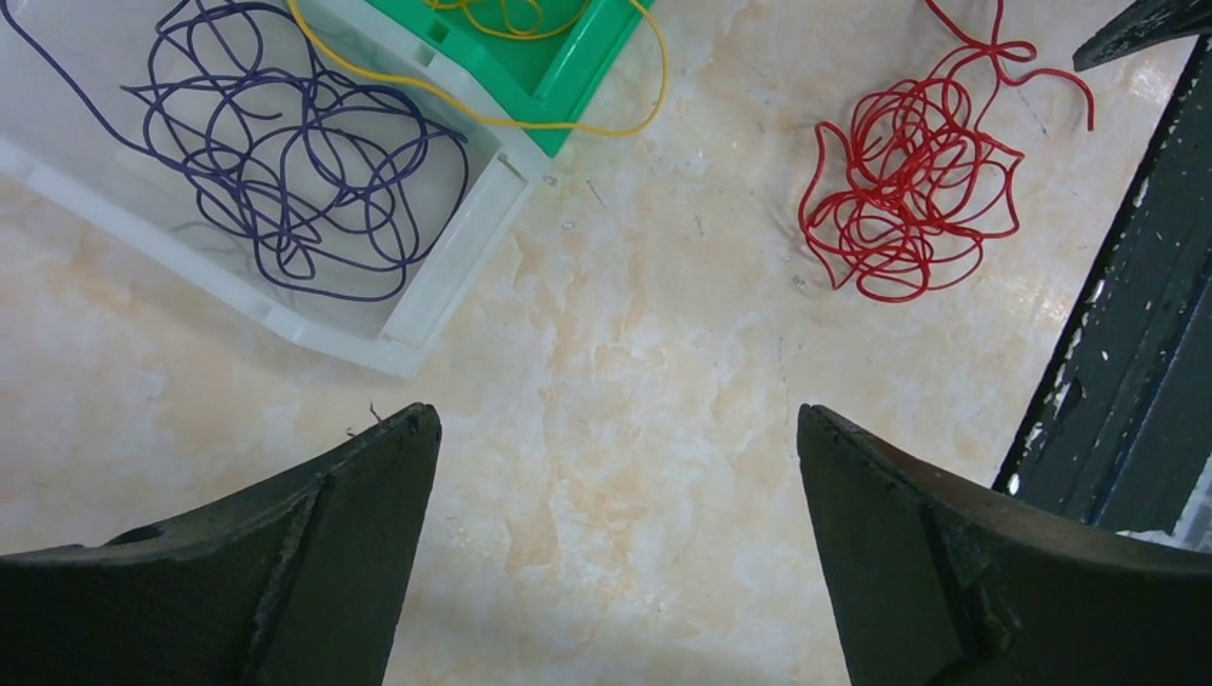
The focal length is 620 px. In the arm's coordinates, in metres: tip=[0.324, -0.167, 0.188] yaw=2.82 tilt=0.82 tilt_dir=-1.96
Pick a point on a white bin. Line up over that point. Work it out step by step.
White bin: at (65, 157)
Spot straight below the gripper: (591, 361)
Error right in the image ≈ -0.201 m
Error up in the image ≈ 0.084 m
Image right, in the arm's axes = (cos(yaw), sin(yaw)) = (cos(2.82), sin(2.82)) = (-0.949, 0.316)
Image up, in the arm's axes = (-sin(yaw), cos(yaw)) = (-0.316, -0.949)
Move = error right · image right + error up · image up = -0.201 · (-0.949, 0.316) + 0.084 · (-0.316, -0.949) = (0.164, -0.143) m
Target = tip + move = (0.324, -0.167) + (0.164, -0.143) = (0.488, -0.310) m
Length of the move = √(0.164² + (-0.143)²) = 0.218 m
Already lined up (within 0.02 m)? 0.218 ≥ 0.02, so no
